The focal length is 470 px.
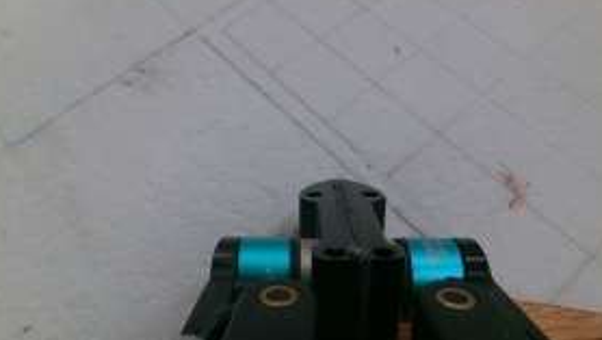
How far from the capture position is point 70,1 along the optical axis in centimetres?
15.9

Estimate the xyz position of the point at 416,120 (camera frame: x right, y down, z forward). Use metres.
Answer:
(0.032, -0.014, 0.132)

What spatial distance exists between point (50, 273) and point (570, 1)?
172mm

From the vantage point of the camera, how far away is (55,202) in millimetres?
121

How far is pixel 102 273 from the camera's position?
0.111 metres

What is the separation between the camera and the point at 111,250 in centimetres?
11.4

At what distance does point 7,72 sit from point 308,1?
0.096 metres

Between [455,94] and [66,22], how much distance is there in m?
0.124

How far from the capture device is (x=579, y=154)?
12.5cm

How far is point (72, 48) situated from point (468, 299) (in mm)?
137

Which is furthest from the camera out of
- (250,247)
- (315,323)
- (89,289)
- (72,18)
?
(72,18)

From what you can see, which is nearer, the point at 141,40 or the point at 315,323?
the point at 315,323

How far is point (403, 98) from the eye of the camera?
13.5 centimetres

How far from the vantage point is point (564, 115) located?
5.18 inches

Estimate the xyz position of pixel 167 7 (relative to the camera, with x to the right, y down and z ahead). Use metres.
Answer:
(-0.044, -0.053, 0.156)

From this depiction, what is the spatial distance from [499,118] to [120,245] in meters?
0.106

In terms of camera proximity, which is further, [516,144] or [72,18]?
[72,18]

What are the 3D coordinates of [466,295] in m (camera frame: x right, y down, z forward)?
(0.025, 0.019, 0.069)

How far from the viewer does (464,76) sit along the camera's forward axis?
139 millimetres

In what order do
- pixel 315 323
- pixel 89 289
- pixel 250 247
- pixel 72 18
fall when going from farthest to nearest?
pixel 72 18 → pixel 89 289 → pixel 250 247 → pixel 315 323

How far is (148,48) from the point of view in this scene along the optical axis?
0.147 meters

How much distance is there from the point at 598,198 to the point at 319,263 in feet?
0.281
